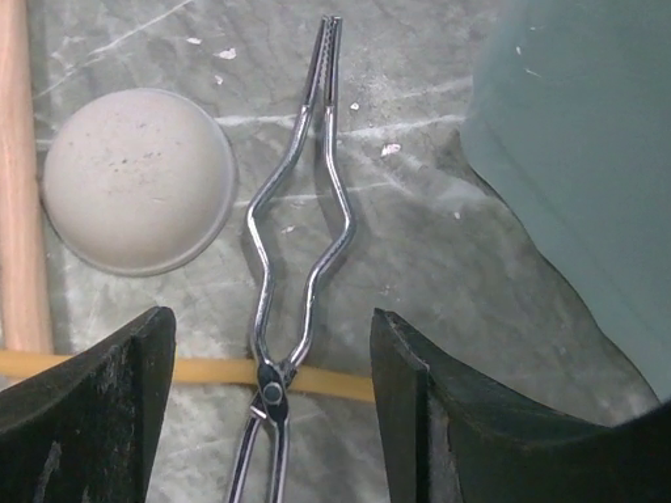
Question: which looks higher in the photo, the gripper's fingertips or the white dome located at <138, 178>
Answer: The white dome located at <138, 178>.

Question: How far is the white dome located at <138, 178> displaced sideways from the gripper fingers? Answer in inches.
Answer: Left: 1.7 inches.

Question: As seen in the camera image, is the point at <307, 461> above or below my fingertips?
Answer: Below.

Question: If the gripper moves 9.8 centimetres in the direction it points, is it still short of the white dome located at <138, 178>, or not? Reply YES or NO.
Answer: NO.

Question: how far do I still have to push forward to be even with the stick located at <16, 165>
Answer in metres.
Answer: 0.057 metres.

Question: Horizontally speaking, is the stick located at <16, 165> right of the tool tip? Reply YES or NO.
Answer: NO.

